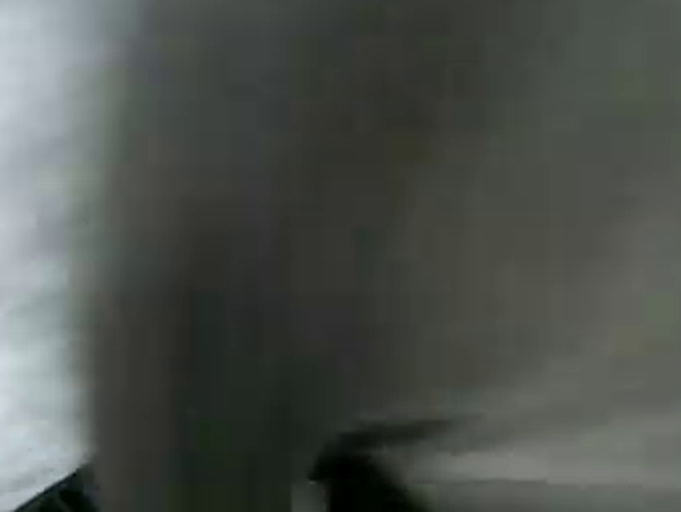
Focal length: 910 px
**Question:** How far into the scene is point (336,409), counting from the camera?
**Answer:** 11.7 cm

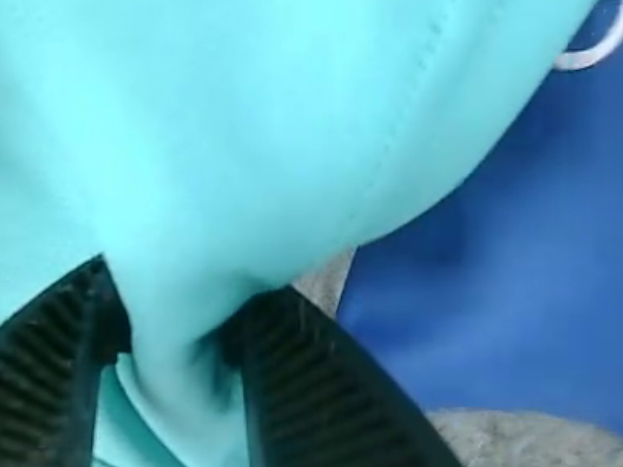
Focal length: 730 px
**Question:** How far into the scene is point (557,164), counting from the camera?
**Answer:** 17.6 cm

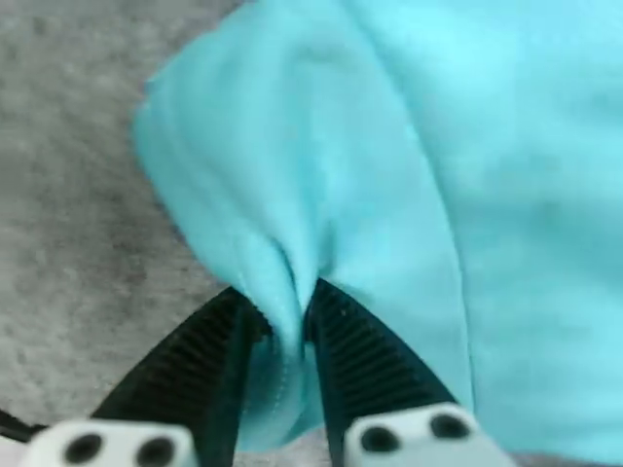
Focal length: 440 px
**Question:** How far into the scene is the teal shirt at (409,146), counting from the camera?
**Answer:** 9.8 cm

